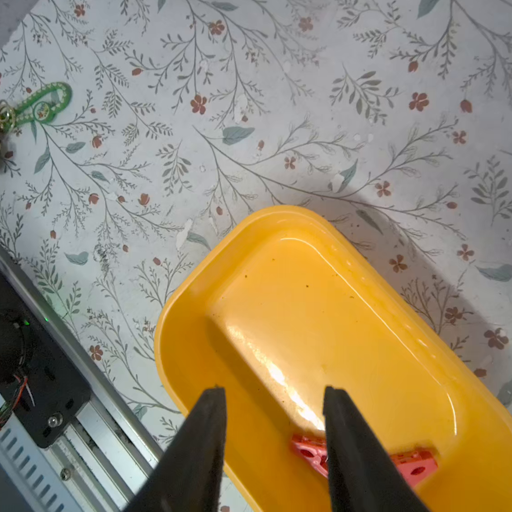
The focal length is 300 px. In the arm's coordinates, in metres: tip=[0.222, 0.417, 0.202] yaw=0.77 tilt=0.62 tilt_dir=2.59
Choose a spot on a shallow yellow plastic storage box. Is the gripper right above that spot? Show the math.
Shallow yellow plastic storage box: at (284, 318)
Spot straight below the gripper: (310, 324)
Gap right in the image ≈ -0.023 m
Gap up in the image ≈ 0.005 m
Image right, in the arm's axes = (cos(yaw), sin(yaw)) = (cos(0.77), sin(0.77)) = (0.718, 0.696)
Image up, in the arm's axes = (-sin(yaw), cos(yaw)) = (-0.696, 0.718)
Move = gap right × image right + gap up × image up = -0.023 × (0.718, 0.696) + 0.005 × (-0.696, 0.718) = (-0.020, -0.012) m
Target = tip + move = (0.222, 0.417) + (-0.020, -0.012) = (0.202, 0.405) m
Distance to move = √((-0.020)² + (-0.012)²) = 0.023 m
Lined up (within 0.02 m)? 0.023 ≥ 0.02, so no
